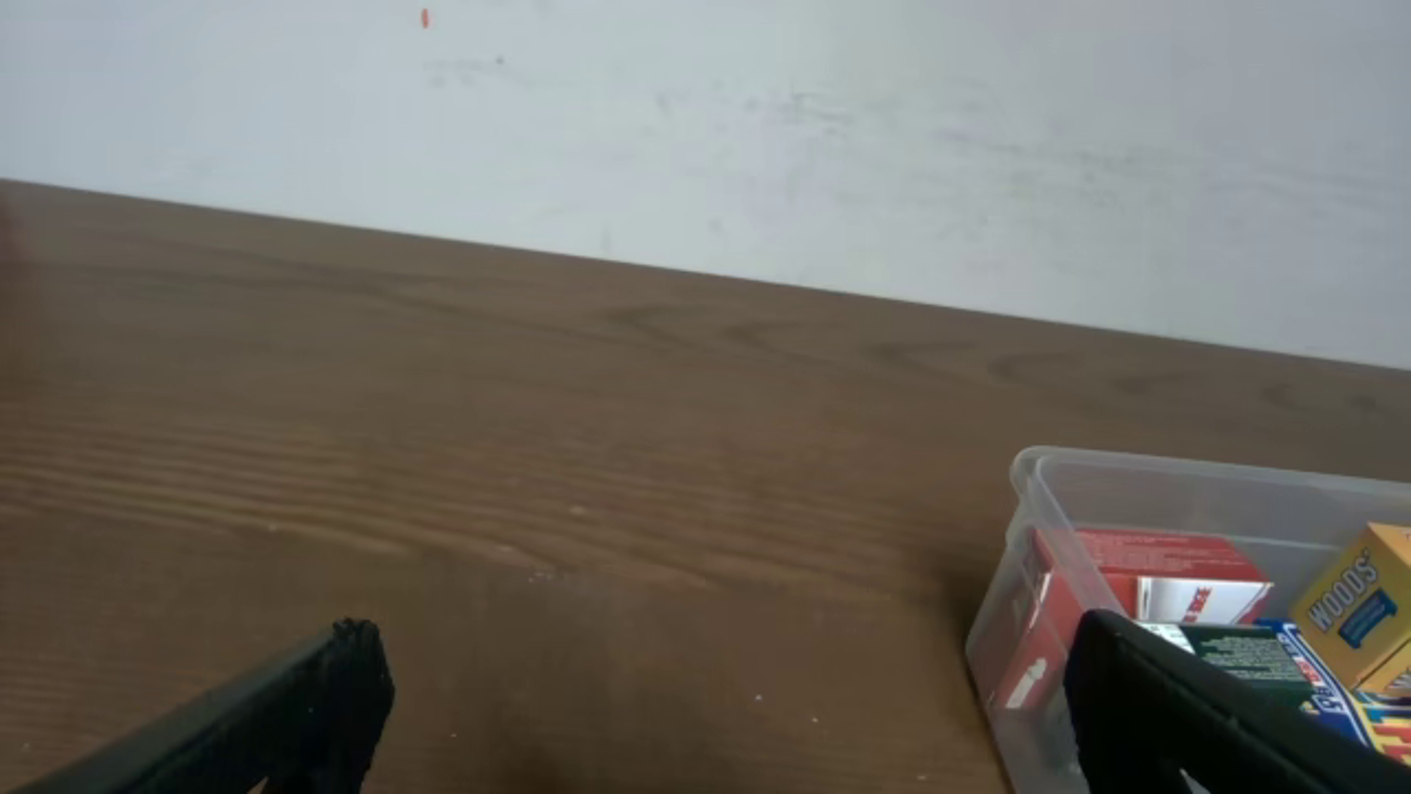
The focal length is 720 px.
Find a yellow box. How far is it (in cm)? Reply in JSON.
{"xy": [1354, 605], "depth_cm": 28.4}
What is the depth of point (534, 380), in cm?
43.9
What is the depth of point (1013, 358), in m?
0.564
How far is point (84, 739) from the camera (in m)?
0.227
